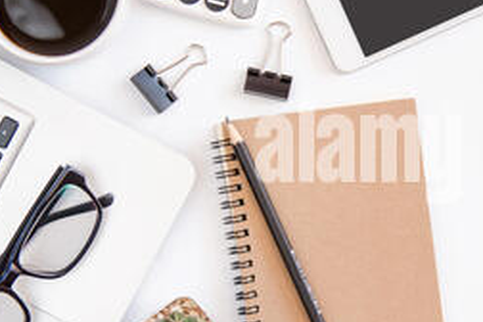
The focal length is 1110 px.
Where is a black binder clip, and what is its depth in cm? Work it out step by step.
Pixel: (273, 68)
Edges: (267, 96), (280, 23)
Apparent size = √((280 − 267)² + (96 − 23)²) = 74 px
Actual size ≈ 4.4 cm
Depth = focal length × actual size ÷ apparent size = 1110 × 4.4 ÷ 74 = 66.0 cm
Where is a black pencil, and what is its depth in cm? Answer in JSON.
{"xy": [296, 269], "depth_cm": 65.8}
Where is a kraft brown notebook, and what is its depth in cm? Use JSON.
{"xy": [336, 242], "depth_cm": 66.8}
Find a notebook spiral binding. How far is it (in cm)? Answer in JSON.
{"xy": [240, 253], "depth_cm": 66.1}
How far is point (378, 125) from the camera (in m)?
0.67
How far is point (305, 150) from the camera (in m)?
0.66
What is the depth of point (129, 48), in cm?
65.6
